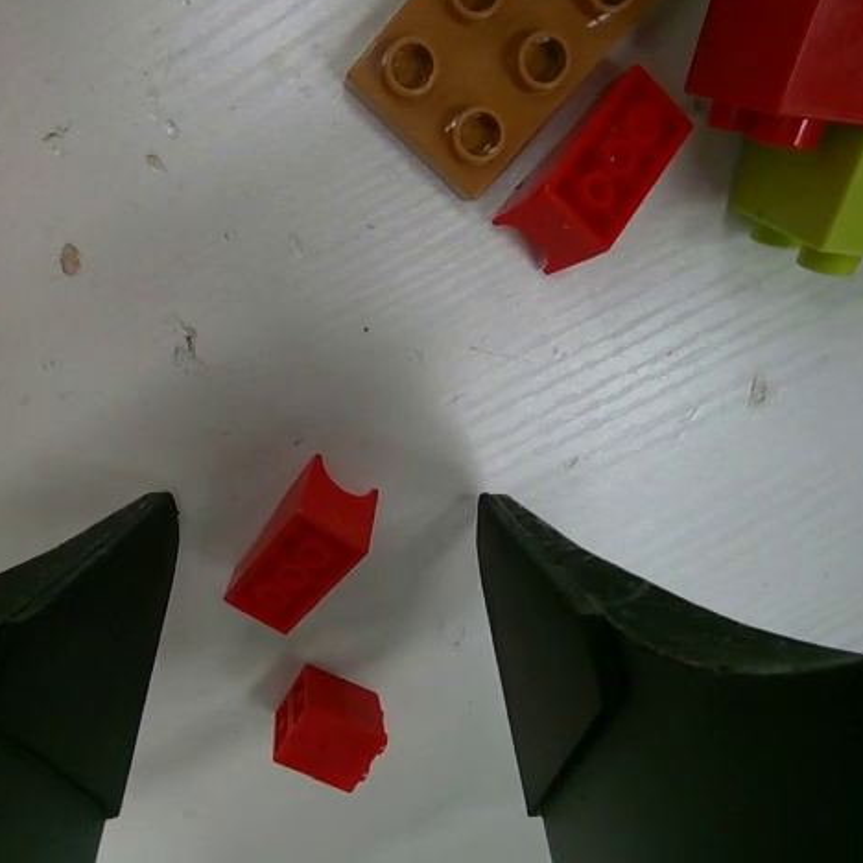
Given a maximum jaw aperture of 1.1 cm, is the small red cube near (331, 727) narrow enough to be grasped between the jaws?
No.

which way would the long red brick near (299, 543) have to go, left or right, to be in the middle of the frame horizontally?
Right.

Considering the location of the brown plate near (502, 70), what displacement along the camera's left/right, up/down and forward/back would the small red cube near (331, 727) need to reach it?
Right by 3 cm / up by 13 cm / back by 3 cm.

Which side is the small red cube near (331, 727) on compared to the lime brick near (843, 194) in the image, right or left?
Left.

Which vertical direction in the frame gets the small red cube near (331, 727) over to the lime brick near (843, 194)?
Up.

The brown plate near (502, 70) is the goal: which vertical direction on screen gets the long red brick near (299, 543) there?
Up.

